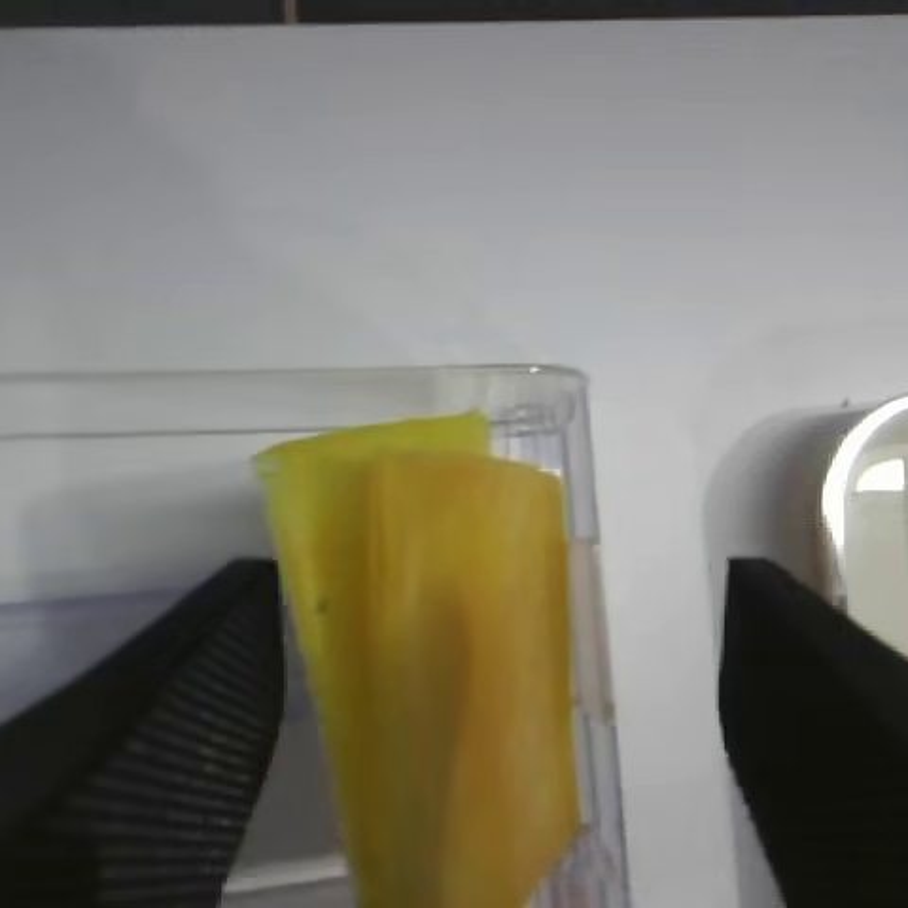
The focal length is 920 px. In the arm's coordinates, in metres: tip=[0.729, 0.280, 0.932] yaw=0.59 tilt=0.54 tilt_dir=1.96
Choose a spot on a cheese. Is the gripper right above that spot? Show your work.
Cheese: pixel (436, 642)
Where the gripper would land: (477, 606)
Offset right in the image: about -0.008 m
Offset up in the image: about -0.004 m
Image right, in the arm's axes = (cos(yaw), sin(yaw)) = (cos(0.59), sin(0.59)) = (0.831, 0.556)
Image up, in the arm's axes = (-sin(yaw), cos(yaw)) = (-0.556, 0.831)
Move = offset right * image right + offset up * image up = -0.008 * (0.831, 0.556) + (-0.004) * (-0.556, 0.831) = (-0.004, -0.008) m
Target = tip + move = (0.729, 0.280) + (-0.004, -0.008) = (0.725, 0.272) m
Length of the move = sqrt((-0.004)^2 + (-0.008)^2) = 0.009 m
Lined up (within 0.02 m)? 0.009 < 0.02, so yes
